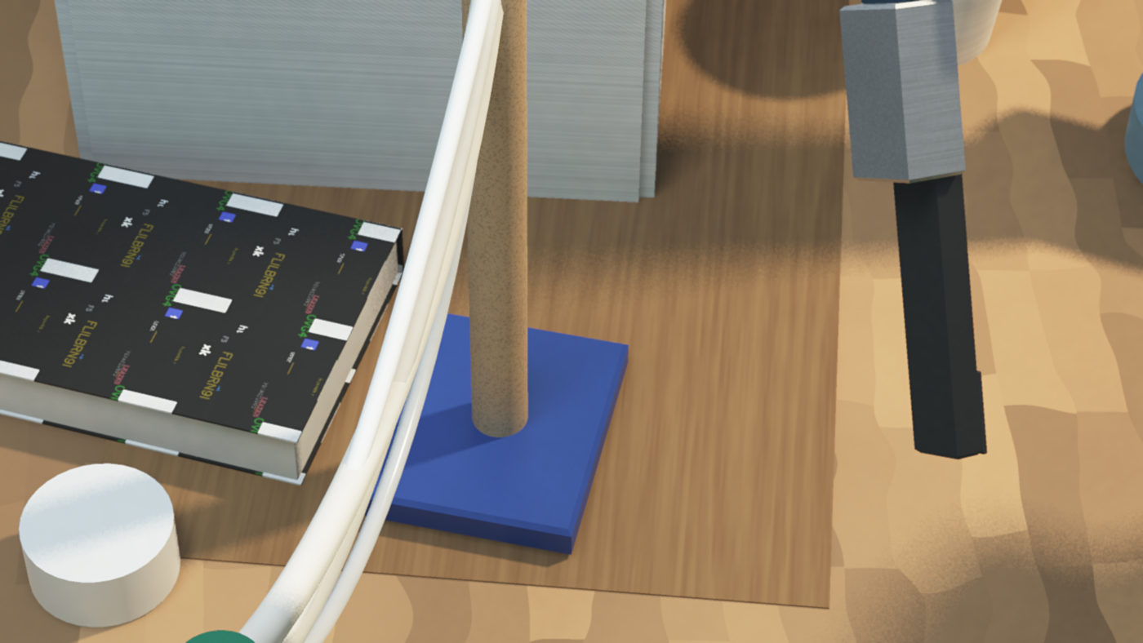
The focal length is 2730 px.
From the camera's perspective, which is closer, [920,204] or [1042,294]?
[920,204]

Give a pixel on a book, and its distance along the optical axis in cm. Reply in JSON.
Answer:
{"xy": [182, 311], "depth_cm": 113.1}

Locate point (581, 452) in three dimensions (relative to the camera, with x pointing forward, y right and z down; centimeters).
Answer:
(109.6, 0.4, 5.3)

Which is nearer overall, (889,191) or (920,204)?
(920,204)

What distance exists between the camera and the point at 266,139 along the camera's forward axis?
3.950 ft

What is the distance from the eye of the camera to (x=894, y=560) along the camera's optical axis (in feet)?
3.540

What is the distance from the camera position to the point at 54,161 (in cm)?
119.3

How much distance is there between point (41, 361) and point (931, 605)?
1.219ft

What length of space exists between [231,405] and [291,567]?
295 millimetres

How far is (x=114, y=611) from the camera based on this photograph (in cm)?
104.6

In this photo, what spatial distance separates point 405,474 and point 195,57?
21.6 cm

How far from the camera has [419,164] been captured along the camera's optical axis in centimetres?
120.9

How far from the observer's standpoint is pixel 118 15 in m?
1.158

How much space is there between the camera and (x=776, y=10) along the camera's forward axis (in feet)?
4.301

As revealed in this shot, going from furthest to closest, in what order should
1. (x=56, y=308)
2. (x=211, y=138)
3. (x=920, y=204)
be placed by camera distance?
(x=211, y=138) > (x=56, y=308) > (x=920, y=204)

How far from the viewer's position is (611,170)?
1.205 metres

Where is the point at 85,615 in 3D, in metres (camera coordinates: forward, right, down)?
(1.046, -0.186, 0.113)

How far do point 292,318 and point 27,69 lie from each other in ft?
0.769
